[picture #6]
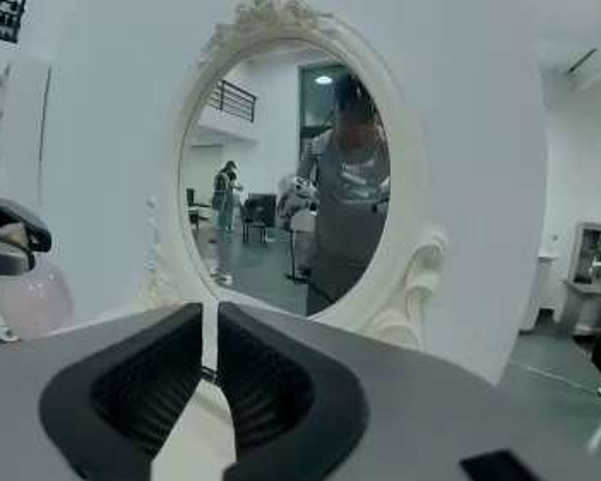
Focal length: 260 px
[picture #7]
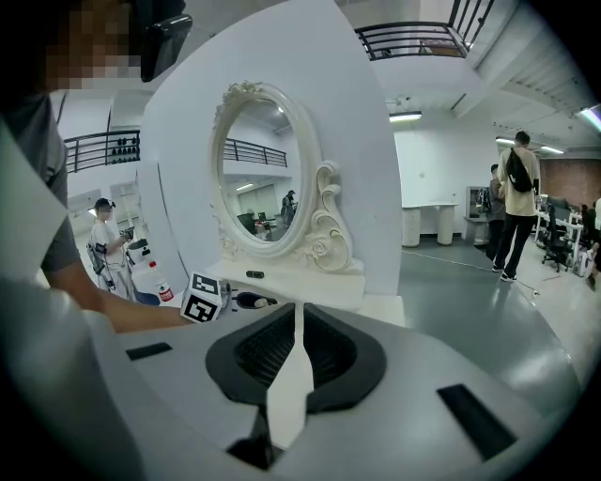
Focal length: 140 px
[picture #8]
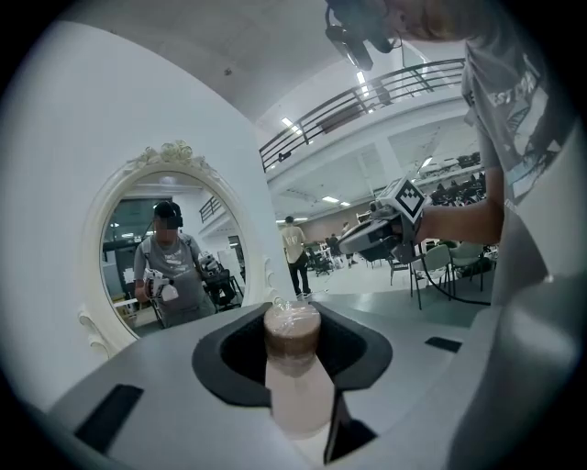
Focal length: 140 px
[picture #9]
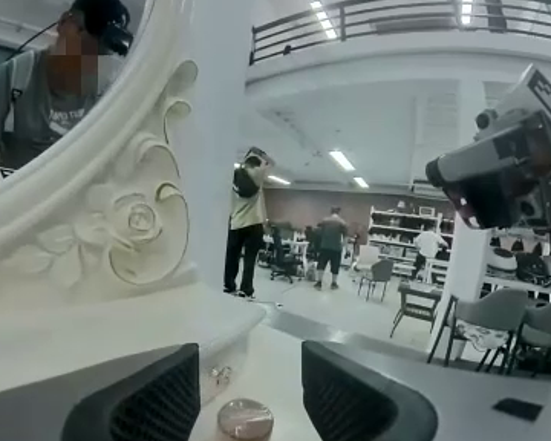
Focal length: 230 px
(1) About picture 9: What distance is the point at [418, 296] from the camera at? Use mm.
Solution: About 2474 millimetres
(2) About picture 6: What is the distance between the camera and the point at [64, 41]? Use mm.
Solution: About 714 millimetres
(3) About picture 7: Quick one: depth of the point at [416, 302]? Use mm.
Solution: About 1205 millimetres
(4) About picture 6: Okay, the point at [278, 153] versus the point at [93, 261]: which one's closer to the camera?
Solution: The point at [278, 153]
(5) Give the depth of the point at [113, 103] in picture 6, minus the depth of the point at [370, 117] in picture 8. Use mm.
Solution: -1010 millimetres
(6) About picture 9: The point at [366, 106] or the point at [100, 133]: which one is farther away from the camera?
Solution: The point at [366, 106]
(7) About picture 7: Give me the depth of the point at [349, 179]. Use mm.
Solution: About 352 millimetres
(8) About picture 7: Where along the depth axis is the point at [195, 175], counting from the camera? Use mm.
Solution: About 663 millimetres
